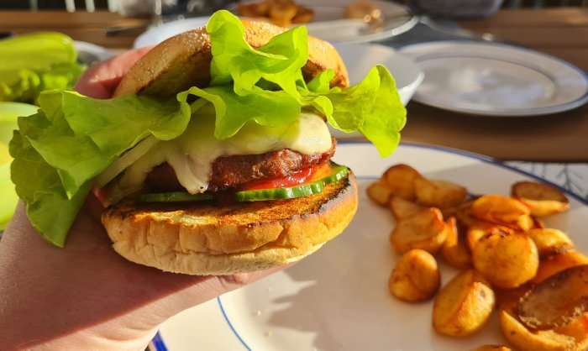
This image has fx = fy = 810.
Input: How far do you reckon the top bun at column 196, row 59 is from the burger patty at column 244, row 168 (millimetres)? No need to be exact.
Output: It comes to 50 millimeters.
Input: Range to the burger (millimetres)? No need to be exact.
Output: Somewhere near 343 millimeters.
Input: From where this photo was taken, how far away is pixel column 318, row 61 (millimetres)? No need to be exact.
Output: Approximately 361 millimeters.
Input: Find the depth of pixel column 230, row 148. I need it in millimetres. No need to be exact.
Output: The camera is 344 millimeters from pixel column 230, row 148.
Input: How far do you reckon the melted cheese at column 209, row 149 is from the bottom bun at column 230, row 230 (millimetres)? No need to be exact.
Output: About 39 millimeters, straight-line.
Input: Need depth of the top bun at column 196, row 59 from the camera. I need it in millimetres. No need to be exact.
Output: The camera is 338 millimeters from the top bun at column 196, row 59.
